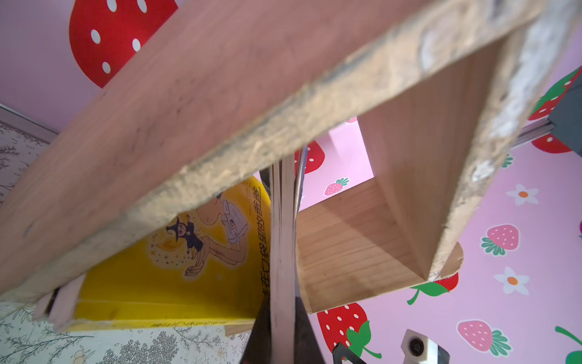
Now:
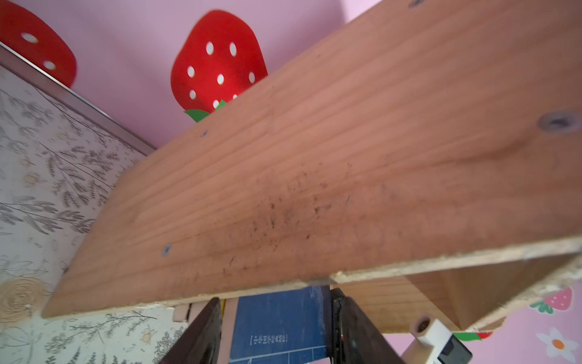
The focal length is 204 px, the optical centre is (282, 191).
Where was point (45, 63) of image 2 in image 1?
out of view
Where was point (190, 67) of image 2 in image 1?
[93, 31]
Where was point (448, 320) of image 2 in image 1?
[413, 274]
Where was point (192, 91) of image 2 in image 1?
[104, 63]
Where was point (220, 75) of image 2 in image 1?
[135, 39]
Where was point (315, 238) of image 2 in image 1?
[168, 141]
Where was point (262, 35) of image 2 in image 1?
out of view
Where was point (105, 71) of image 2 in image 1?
out of view
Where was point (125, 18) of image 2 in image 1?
out of view
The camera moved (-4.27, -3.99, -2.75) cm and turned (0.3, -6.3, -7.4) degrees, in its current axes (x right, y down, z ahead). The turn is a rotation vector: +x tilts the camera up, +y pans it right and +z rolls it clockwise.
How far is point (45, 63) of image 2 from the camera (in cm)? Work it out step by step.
Same point in image 1: out of view, so can't triangulate
Depth ≈ 29.2 cm
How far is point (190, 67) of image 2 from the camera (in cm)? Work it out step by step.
Same point in image 1: (93, 31)
Lens distortion: small, but non-square pixels can throw off triangulation
Depth ≈ 30.9 cm
